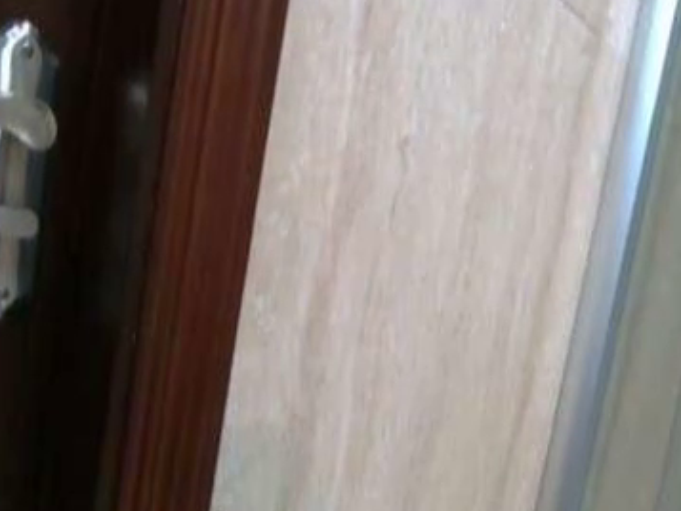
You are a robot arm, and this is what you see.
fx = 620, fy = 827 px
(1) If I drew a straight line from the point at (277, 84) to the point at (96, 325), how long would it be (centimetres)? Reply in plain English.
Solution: Roughly 18.2 centimetres.
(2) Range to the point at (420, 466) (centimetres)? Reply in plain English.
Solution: 62.2 centimetres, roughly.
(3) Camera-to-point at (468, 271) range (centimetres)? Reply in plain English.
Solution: Around 63.0 centimetres.
